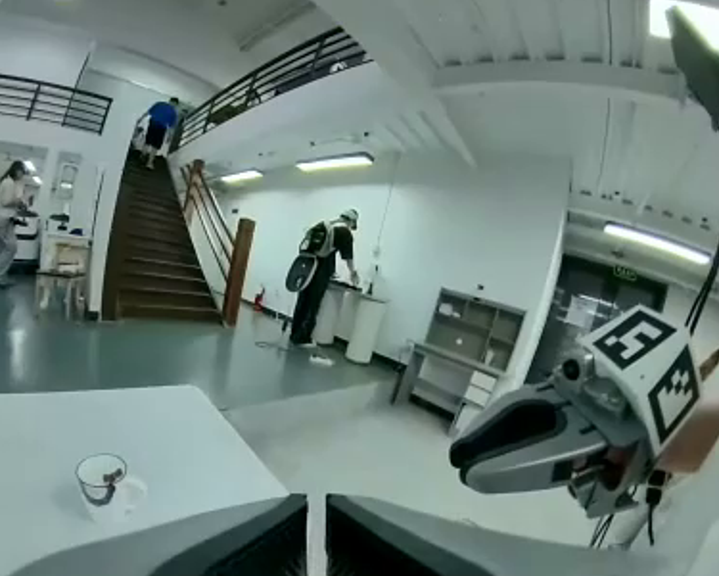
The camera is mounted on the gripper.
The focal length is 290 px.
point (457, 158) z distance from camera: 342 centimeters.
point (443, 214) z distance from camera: 340 centimeters.
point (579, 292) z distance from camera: 485 centimeters.
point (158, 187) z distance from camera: 438 centimeters.
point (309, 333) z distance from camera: 334 centimeters.
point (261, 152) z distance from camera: 443 centimeters.
